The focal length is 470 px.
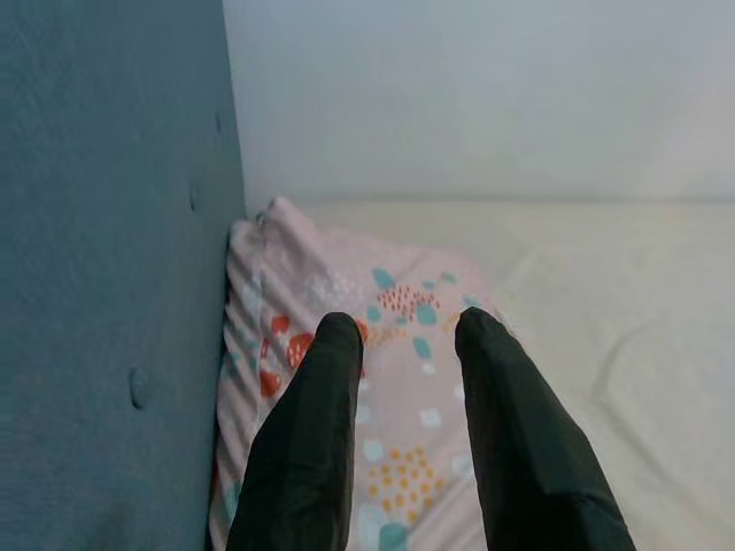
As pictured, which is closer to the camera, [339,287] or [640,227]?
[339,287]

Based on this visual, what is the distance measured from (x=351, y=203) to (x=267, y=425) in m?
0.85

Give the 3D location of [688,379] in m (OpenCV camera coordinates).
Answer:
(0.437, 0.140, 0.642)

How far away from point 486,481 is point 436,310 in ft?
1.46

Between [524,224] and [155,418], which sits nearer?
[155,418]

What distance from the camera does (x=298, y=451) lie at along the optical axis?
64 millimetres

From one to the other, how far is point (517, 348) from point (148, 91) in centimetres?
31.4

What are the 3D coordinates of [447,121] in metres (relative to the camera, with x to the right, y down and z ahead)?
(0.144, -0.292, 0.875)

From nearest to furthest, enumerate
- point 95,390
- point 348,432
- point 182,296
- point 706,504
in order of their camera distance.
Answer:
point 348,432 < point 95,390 < point 182,296 < point 706,504

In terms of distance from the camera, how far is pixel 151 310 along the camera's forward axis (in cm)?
29.4

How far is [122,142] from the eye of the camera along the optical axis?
25.9 cm

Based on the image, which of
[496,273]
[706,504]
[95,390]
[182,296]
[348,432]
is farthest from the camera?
[496,273]

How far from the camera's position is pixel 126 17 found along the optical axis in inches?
10.86

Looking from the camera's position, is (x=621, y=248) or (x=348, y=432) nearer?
(x=348, y=432)

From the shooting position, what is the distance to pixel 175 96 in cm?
38.1

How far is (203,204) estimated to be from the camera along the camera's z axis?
1.561ft

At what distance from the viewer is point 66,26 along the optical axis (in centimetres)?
20.0

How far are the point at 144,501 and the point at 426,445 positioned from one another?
0.688ft

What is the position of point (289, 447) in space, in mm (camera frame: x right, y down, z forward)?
(-11, 23, 65)

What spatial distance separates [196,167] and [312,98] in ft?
1.33

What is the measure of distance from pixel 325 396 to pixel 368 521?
0.997 ft

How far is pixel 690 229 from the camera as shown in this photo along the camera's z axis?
3.115 ft

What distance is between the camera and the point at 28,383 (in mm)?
164
